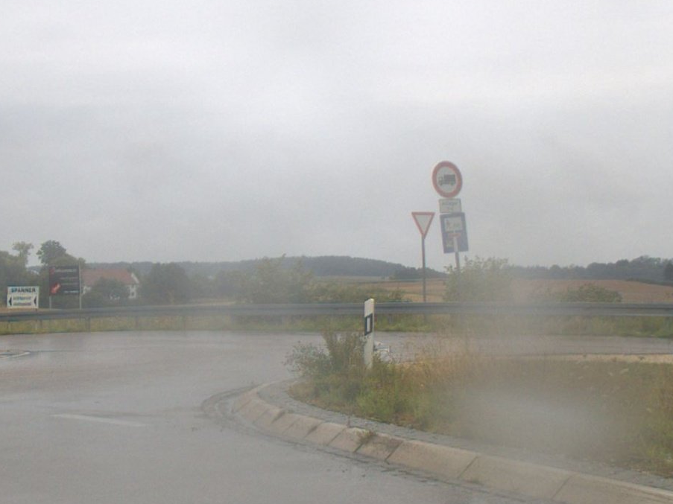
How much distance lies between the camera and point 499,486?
28.2ft

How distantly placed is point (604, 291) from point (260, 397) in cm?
2132

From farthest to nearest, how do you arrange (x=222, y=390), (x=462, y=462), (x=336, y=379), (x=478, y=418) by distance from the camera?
(x=222, y=390)
(x=336, y=379)
(x=478, y=418)
(x=462, y=462)

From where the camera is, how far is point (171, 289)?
4281cm

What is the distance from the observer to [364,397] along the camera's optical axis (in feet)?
41.2

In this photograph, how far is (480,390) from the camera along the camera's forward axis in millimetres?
12516

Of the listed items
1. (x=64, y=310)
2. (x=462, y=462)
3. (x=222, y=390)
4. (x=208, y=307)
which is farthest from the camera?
(x=64, y=310)

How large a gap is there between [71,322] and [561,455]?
112 ft

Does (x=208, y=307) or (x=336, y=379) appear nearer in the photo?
(x=336, y=379)

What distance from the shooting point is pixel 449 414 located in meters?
10.9

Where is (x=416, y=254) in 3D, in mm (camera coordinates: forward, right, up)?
(20325, 1321, -52)

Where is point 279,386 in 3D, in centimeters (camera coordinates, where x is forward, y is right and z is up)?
(1531, -73, -162)

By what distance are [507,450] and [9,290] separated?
3519 centimetres

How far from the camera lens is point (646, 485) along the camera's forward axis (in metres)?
7.78

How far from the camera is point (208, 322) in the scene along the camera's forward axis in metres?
38.3

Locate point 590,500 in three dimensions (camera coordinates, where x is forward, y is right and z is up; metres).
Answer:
(7.87, 1.62, -1.52)

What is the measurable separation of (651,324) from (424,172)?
1180cm

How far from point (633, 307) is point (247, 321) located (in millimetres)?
14847

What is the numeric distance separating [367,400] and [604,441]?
11.9ft

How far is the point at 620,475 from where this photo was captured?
8105mm

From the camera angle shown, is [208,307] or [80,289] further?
[80,289]

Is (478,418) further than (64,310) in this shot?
No

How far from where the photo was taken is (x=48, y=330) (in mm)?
41307
